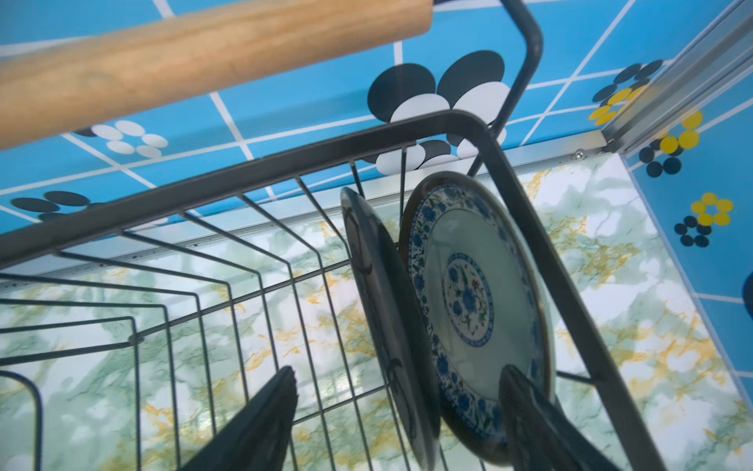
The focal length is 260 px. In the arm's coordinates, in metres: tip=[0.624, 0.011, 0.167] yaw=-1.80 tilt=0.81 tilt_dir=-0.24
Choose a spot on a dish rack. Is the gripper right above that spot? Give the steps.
Dish rack: at (299, 161)
Going straight down, the gripper lands at: (390, 352)
Offset right in the image ~ -0.040 m
Offset up in the image ~ 0.077 m
Image right, in the arm's axes = (cos(yaw), sin(yaw)) = (cos(-1.80), sin(-1.80)) = (-0.227, -0.974)
Image up, in the arm's axes = (-sin(yaw), cos(yaw)) = (0.974, -0.227)
Move = offset right * image right + offset up * image up = -0.040 * (-0.227, -0.974) + 0.077 * (0.974, -0.227) = (0.084, 0.021) m
Target = tip + move = (0.624, 0.011) + (0.084, 0.021) = (0.708, 0.032) m
Length of the move = sqrt(0.084**2 + 0.021**2) = 0.087 m
Lined up (within 0.02 m)? 0.087 >= 0.02, so no
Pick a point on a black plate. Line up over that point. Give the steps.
Black plate: at (417, 389)
Going straight down, the gripper lands at: (390, 352)
Offset right in the image ~ 0.008 m
Offset up in the image ~ -0.003 m
Image right, in the arm's axes = (cos(yaw), sin(yaw)) = (cos(-1.80), sin(-1.80)) = (-0.227, -0.974)
Image up, in the arm's axes = (-sin(yaw), cos(yaw)) = (0.974, -0.227)
Move = offset right * image right + offset up * image up = 0.008 * (-0.227, -0.974) + (-0.003) * (0.974, -0.227) = (-0.005, -0.007) m
Target = tip + move = (0.624, 0.011) + (-0.005, -0.007) = (0.619, 0.004) m
Length of the move = sqrt((-0.005)**2 + (-0.007)**2) = 0.009 m
Lined up already (within 0.02 m)? 0.009 < 0.02, so yes
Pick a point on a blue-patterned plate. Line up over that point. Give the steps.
Blue-patterned plate: at (464, 251)
Going straight down, the gripper lands at: (390, 352)
Offset right in the image ~ 0.042 m
Offset up in the image ~ 0.058 m
Image right, in the arm's axes = (cos(yaw), sin(yaw)) = (cos(-1.80), sin(-1.80)) = (-0.227, -0.974)
Image up, in the arm's axes = (-sin(yaw), cos(yaw)) = (0.974, -0.227)
Move = offset right * image right + offset up * image up = 0.042 * (-0.227, -0.974) + 0.058 * (0.974, -0.227) = (0.047, -0.054) m
Target = tip + move = (0.624, 0.011) + (0.047, -0.054) = (0.671, -0.043) m
Length of the move = sqrt(0.047**2 + (-0.054)**2) = 0.072 m
Lined up already (within 0.02 m)? 0.072 >= 0.02, so no
